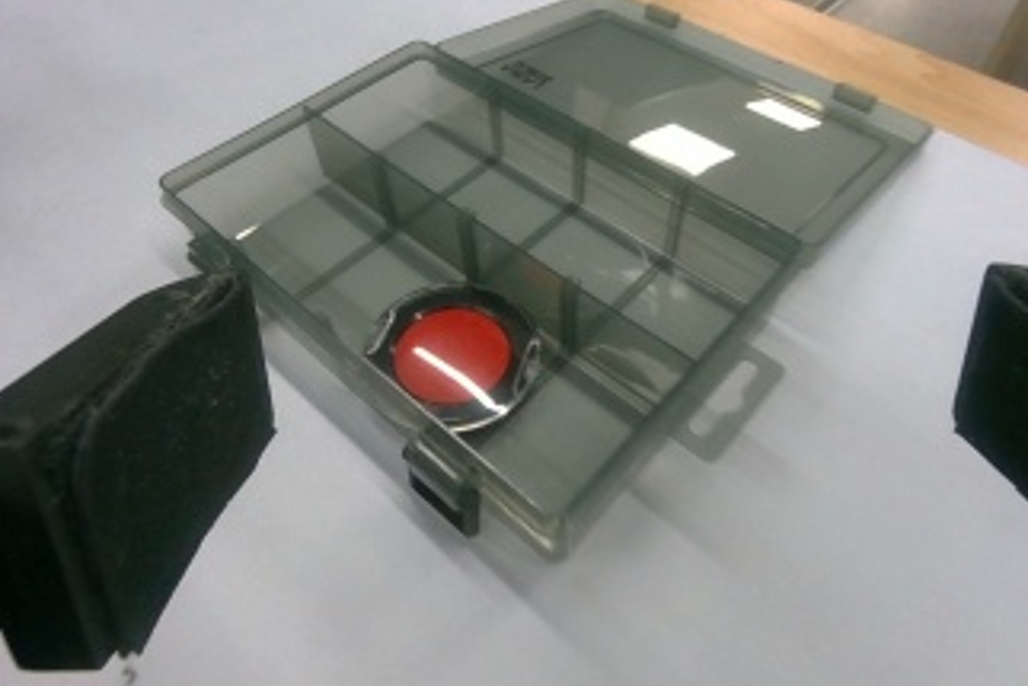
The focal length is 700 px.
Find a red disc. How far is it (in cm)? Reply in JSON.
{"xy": [451, 352], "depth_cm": 24.6}
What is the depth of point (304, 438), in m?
0.233
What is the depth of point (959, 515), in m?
0.218
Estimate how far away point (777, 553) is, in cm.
21.0
